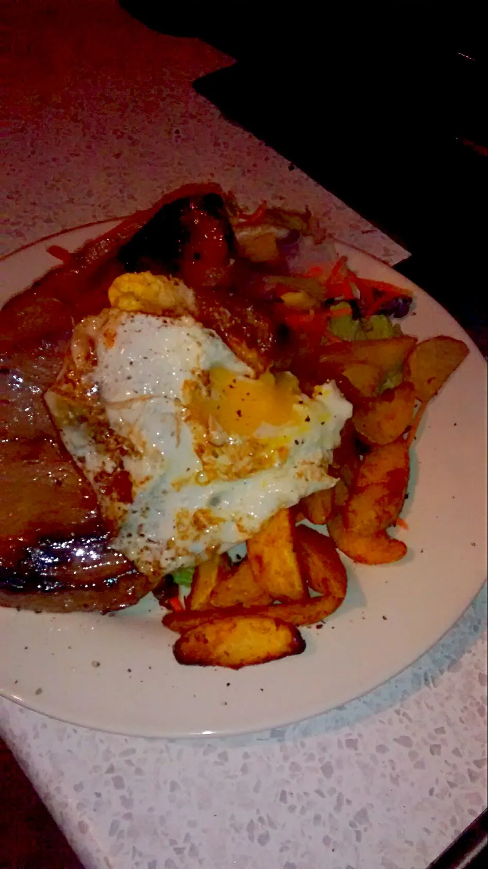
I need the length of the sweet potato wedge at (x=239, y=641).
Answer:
It comes to about 5.4 centimetres.
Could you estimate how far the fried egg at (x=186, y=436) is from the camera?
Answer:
The depth is 38.3 centimetres.
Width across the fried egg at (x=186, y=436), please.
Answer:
roughly 13.3 centimetres
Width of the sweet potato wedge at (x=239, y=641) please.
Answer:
Somewhere near 2.2 centimetres.
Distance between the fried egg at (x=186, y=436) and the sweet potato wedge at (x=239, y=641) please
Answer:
About 9.4 centimetres apart.
